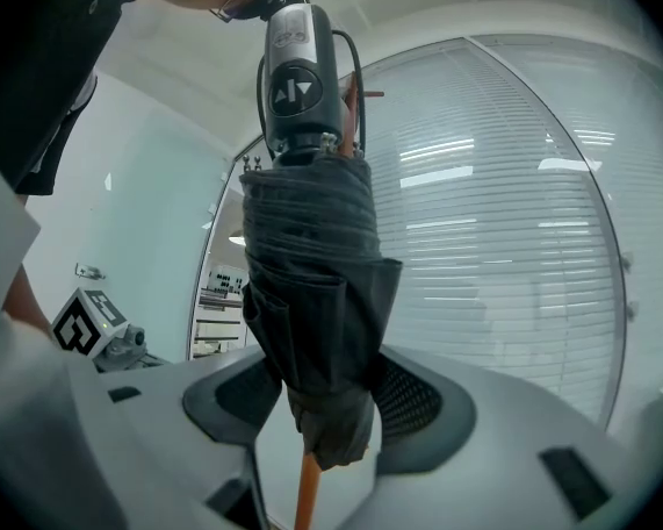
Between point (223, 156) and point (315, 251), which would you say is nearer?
point (315, 251)

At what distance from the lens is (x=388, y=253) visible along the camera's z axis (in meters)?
0.399

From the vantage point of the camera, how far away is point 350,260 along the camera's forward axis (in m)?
0.070

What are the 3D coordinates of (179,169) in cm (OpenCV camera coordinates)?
(-114.3, -72.1, 95.3)

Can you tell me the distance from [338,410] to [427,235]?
369 millimetres

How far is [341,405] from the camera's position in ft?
0.271

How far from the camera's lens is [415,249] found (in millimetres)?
364

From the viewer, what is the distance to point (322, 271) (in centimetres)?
6.7

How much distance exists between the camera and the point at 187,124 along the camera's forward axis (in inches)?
37.10

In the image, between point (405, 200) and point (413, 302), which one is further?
point (405, 200)

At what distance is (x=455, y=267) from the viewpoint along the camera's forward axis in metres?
0.305

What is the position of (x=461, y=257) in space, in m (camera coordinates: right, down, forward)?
(0.256, -0.014, 0.301)

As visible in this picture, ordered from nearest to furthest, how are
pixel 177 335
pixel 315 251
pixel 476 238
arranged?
pixel 315 251 < pixel 476 238 < pixel 177 335

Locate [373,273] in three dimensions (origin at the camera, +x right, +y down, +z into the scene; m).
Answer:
(0.018, 0.004, 0.073)

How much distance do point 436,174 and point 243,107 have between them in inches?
82.11

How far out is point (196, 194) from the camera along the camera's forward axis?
1.092 m

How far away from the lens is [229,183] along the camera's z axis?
4.331ft

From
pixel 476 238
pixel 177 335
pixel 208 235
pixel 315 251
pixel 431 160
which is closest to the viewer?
pixel 315 251

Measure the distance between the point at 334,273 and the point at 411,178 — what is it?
1.477 ft

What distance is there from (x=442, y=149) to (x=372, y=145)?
231mm

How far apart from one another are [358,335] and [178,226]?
57.48 inches

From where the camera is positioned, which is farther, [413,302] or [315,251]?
[413,302]

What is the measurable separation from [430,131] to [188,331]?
1.692 meters
